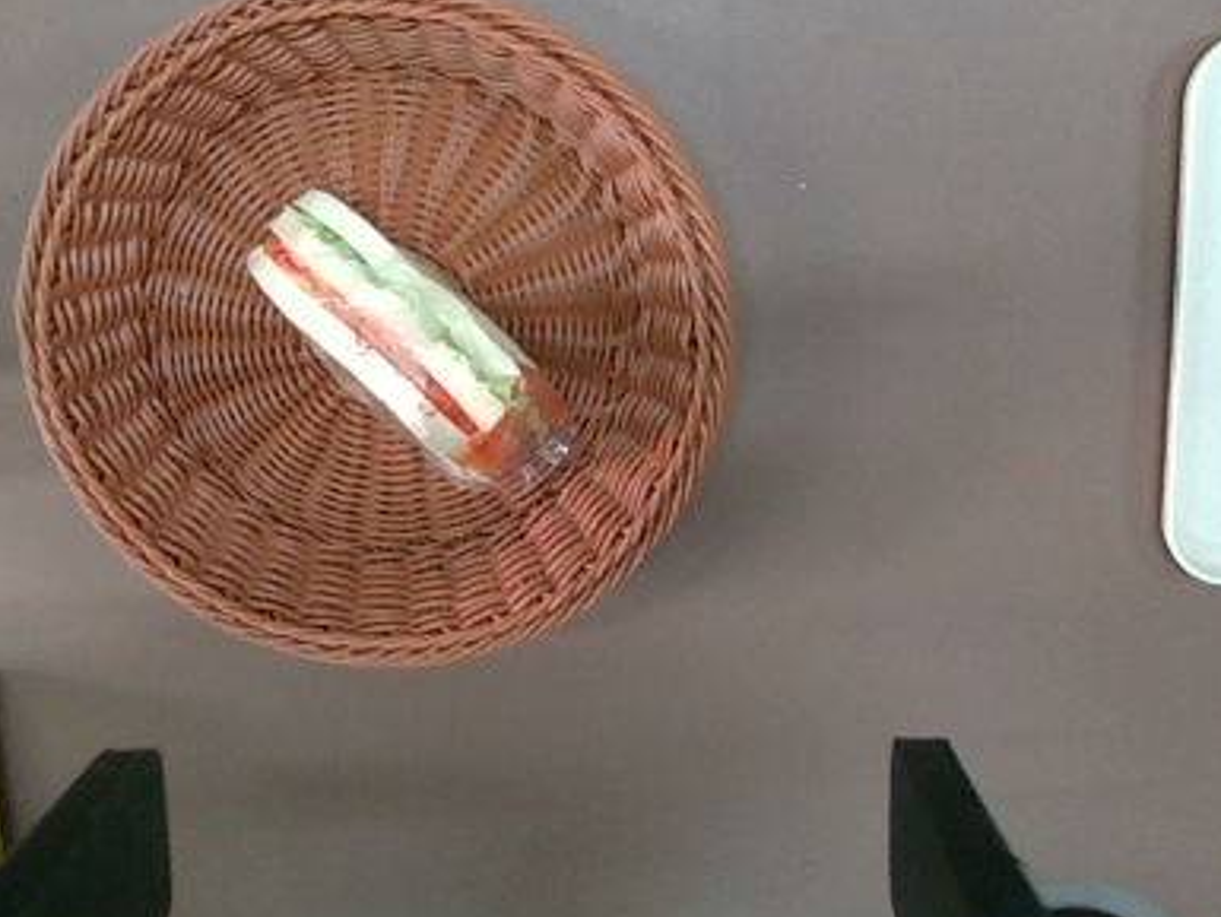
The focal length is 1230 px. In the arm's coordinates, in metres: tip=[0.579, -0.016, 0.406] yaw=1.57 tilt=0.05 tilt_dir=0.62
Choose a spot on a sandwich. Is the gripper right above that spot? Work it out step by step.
Sandwich: pixel (407, 341)
Where the gripper would land: (552, 245)
Error right in the image ≈ -0.054 m
Error up in the image ≈ -0.021 m
Image right, in the arm's axes = (cos(yaw), sin(yaw)) = (cos(1.57), sin(1.57)) = (0.001, 1.000)
Image up, in the arm's axes = (-sin(yaw), cos(yaw)) = (-1.000, 0.001)
Move = error right × image right + error up × image up = -0.054 × (0.001, 1.000) + (-0.021) × (-1.000, 0.001) = (0.021, -0.054) m
Target = tip + move = (0.579, -0.016) + (0.021, -0.054) = (0.600, -0.070) m
Distance to move = √(0.021² + (-0.054)²) = 0.058 m
Lined up (within 0.02 m)? 0.058 ≥ 0.02, so no
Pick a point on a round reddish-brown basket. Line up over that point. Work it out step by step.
Round reddish-brown basket: pixel (99, 356)
Where the gripper would land: (552, 245)
Error right in the image ≈ -0.197 m
Error up in the image ≈ -0.042 m
Image right, in the arm's axes = (cos(yaw), sin(yaw)) = (cos(1.57), sin(1.57)) = (0.001, 1.000)
Image up, in the arm's axes = (-sin(yaw), cos(yaw)) = (-1.000, 0.001)
Move = error right × image right + error up × image up = -0.197 × (0.001, 1.000) + (-0.042) × (-1.000, 0.001) = (0.042, -0.197) m
Target = tip + move = (0.579, -0.016) + (0.042, -0.197) = (0.621, -0.213) m
Distance to move = √(0.042² + (-0.197)²) = 0.201 m
Already lined up (within 0.02 m)? 0.201 ≥ 0.02, so no
